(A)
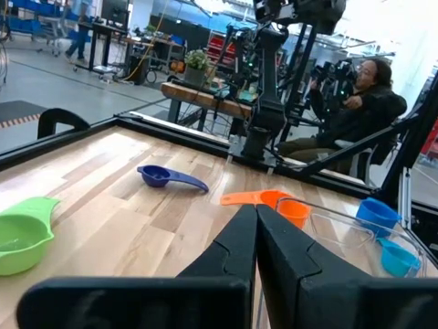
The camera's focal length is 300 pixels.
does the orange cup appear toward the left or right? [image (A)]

right

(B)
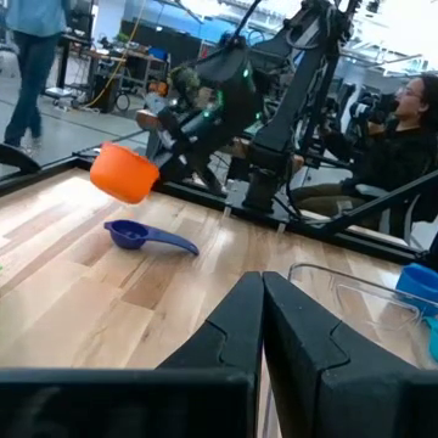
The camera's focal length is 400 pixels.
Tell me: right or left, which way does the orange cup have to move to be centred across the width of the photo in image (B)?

right

